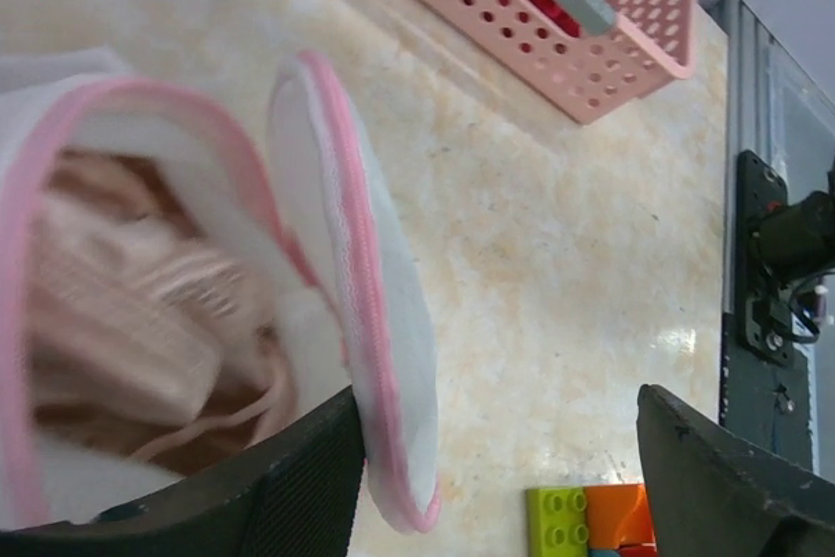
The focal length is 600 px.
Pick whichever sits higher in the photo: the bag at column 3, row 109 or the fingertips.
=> The bag at column 3, row 109
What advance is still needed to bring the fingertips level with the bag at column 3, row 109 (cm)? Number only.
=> 2.6
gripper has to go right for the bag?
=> No
